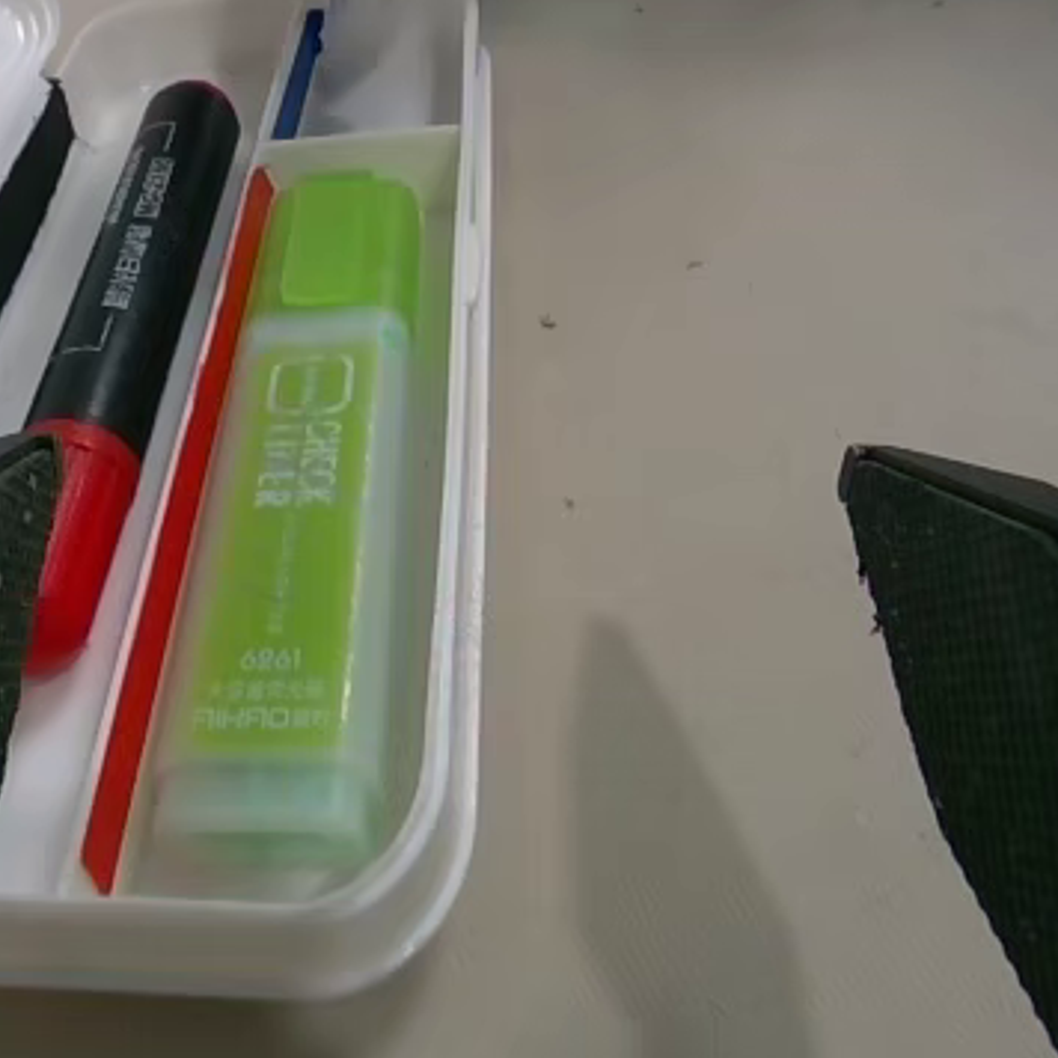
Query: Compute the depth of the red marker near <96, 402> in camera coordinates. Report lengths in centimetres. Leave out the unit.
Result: 16.2
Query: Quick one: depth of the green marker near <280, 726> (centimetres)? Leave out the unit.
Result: 12.3
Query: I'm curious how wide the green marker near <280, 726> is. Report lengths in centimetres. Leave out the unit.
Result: 2.4
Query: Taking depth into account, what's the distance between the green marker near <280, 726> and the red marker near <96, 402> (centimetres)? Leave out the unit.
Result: 5.9
